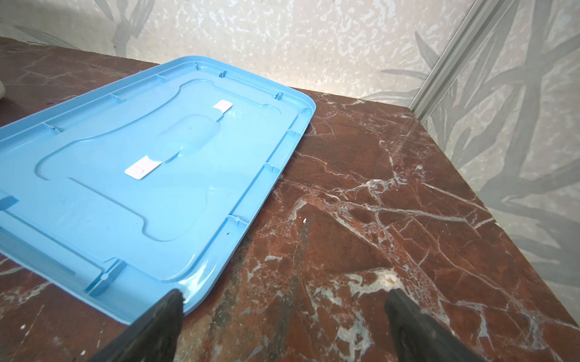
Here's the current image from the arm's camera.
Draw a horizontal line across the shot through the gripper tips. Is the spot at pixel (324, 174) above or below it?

above

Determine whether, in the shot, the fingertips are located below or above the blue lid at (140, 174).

below

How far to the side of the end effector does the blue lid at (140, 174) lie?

135 mm left

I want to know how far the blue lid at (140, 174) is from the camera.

about 197 mm

